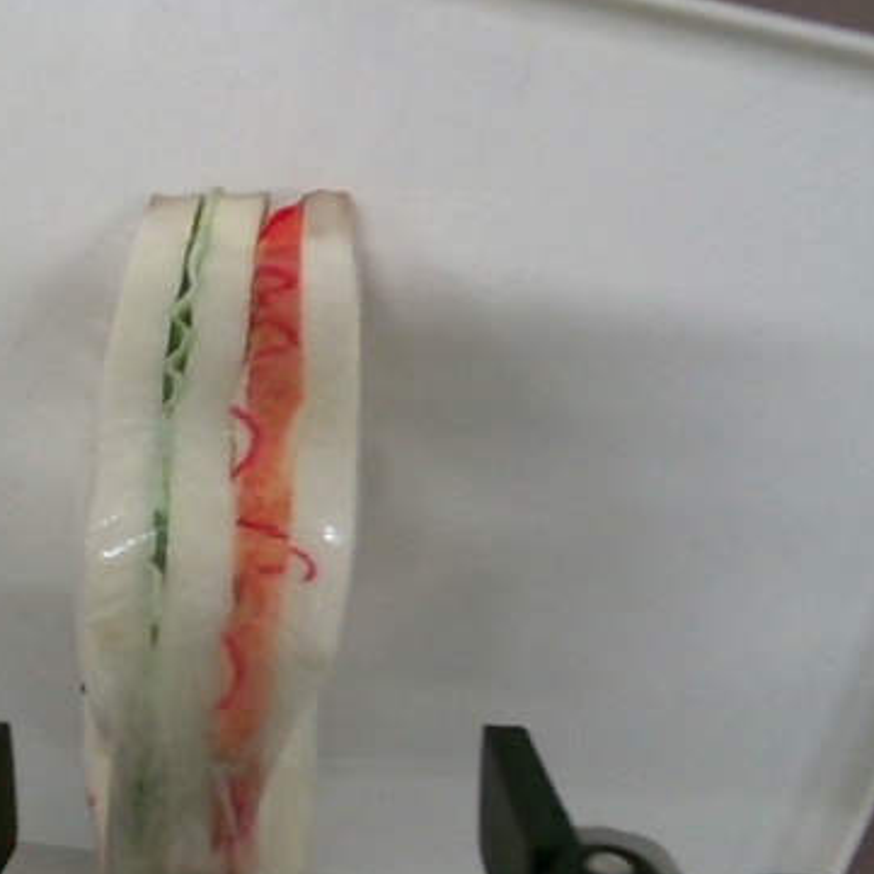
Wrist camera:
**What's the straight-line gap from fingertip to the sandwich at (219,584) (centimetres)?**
3.3 cm

